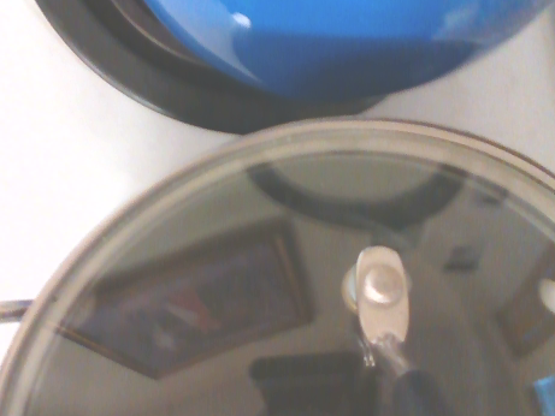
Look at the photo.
est. distance pixel (253, 1) to pixel (320, 94) (mm): 42
est. distance pixel (297, 63) to pixel (548, 48) (mm): 134
est. distance pixel (142, 31) to pixel (427, 67) (mm): 102
pixel (142, 31) vs pixel (297, 63) closest: pixel (297, 63)
viewer distance to pixel (427, 67) (mm): 216
closest between pixel (253, 1) and pixel (320, 94): pixel (253, 1)
